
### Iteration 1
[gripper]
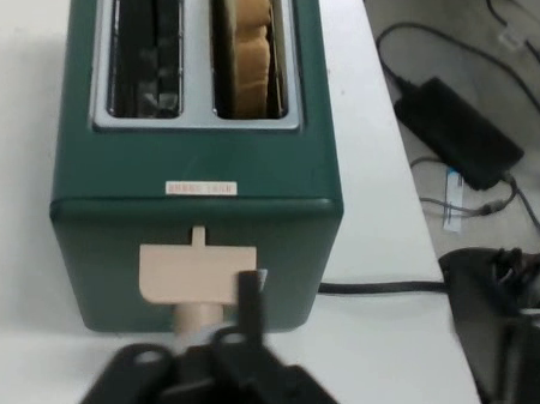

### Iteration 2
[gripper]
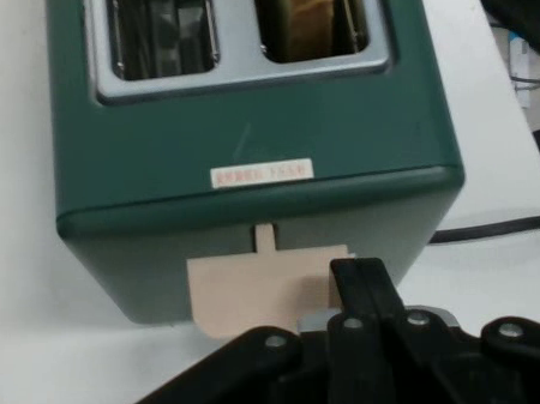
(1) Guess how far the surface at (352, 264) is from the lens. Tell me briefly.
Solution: I'd say 18.8cm.
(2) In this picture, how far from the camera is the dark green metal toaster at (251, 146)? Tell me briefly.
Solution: The depth is 20.6cm.
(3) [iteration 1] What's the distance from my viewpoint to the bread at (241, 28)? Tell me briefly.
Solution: Roughly 29.1cm from the viewpoint.
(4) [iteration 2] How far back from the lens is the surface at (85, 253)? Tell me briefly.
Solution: It's 21.6cm away.
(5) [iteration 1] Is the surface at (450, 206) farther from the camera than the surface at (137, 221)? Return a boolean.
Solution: True
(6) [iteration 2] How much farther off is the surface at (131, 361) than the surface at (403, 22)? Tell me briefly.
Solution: The surface at (131, 361) is farther by 11.3cm.
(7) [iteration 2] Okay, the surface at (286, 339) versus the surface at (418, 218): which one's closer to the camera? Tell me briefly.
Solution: The surface at (286, 339), I think.
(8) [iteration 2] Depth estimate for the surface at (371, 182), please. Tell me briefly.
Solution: Approximately 20.3cm.
